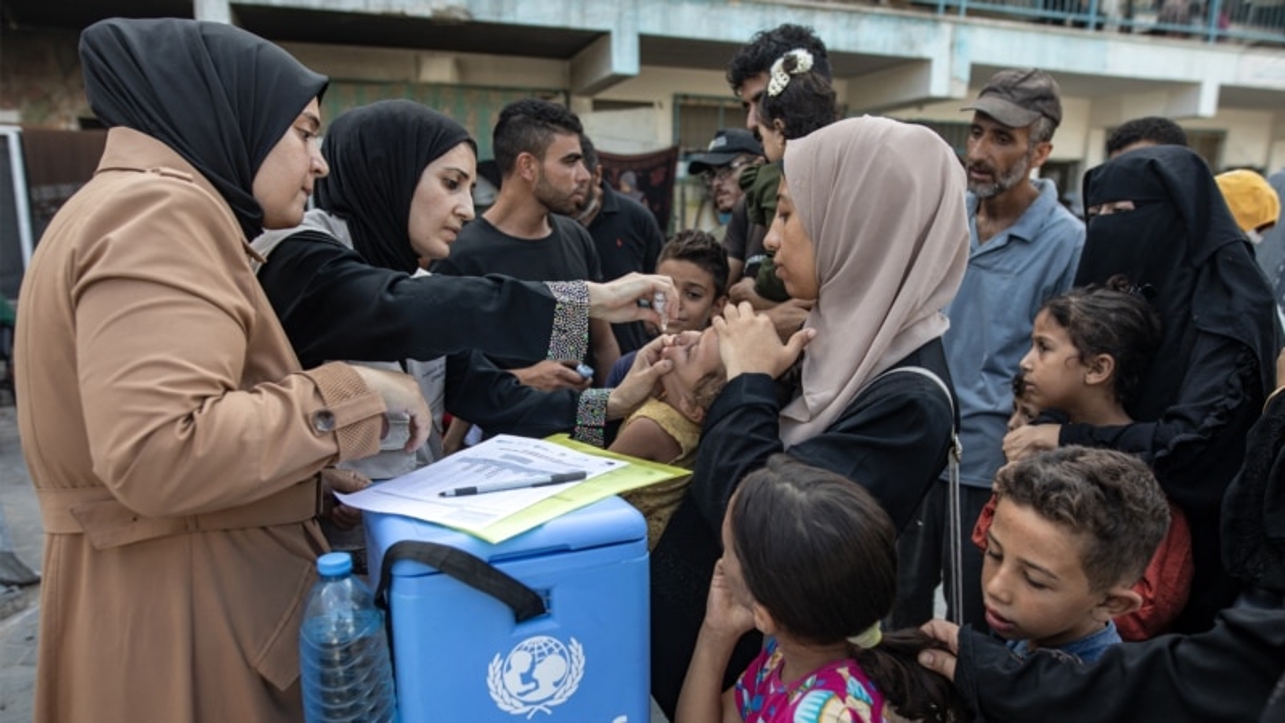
[request] Please tell me how long the white paper at pixel (474, 473) is.
[reply] 30.0 centimeters.
[request] What would you say the width of the black pen at pixel (516, 484) is?
[reply] 1.0 centimeters.
[request] Which is at less depth: the white paper at pixel (474, 473) or the gray baseball cap at pixel (1019, 98)?
[reply] The white paper.
[request] how long is the thing, the black pen at pixel (516, 484)
[reply] 15.1 centimeters.
[request] Who's closer to the camera, the man wearing cap at pixel (991, 320) or the black pen at pixel (516, 484)?
[reply] The black pen.
